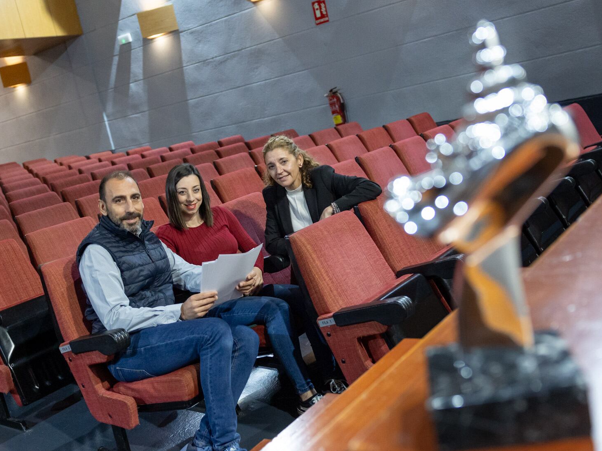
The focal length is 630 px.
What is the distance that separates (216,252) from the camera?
2.04 metres

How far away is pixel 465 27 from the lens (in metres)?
5.21

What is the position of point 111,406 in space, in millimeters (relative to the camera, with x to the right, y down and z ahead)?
(-461, 440, 1546)

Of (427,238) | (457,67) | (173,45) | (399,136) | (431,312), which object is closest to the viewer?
(427,238)

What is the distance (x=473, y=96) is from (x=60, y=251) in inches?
81.5

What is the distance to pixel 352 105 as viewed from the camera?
6.04 m

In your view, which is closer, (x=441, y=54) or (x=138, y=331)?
(x=138, y=331)

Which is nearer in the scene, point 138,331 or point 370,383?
point 370,383

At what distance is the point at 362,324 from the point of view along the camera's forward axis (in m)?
1.42

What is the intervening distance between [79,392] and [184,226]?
748mm

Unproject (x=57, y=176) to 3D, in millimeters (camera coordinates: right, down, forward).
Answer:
(-1982, -398, 5224)

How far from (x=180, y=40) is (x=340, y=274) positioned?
20.1 feet

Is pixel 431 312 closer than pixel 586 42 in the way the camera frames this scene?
Yes

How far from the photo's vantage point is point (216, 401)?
1468 mm

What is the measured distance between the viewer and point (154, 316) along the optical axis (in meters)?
1.62

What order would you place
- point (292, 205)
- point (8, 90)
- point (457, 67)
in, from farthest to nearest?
point (8, 90)
point (457, 67)
point (292, 205)

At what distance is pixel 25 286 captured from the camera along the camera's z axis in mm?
2094

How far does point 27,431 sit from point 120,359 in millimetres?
668

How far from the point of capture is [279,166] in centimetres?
218

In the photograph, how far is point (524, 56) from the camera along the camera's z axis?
16.4 feet

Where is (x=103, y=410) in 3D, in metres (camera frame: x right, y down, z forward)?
(-0.49, 0.46, 1.57)

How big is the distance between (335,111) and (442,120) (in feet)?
3.36

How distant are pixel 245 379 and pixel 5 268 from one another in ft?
3.23
